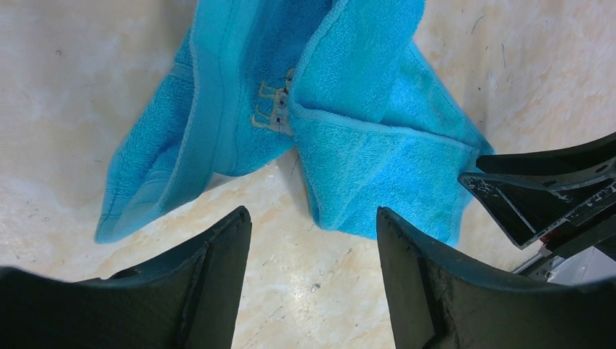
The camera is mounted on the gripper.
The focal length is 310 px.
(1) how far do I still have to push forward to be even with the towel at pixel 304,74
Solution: Approximately 6.2 centimeters
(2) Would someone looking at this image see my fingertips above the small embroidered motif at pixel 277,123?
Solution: Nope
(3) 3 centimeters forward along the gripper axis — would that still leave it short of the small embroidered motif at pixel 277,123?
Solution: Yep
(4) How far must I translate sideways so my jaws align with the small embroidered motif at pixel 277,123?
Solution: Left by 2.1 centimeters
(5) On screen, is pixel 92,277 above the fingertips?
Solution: Nope
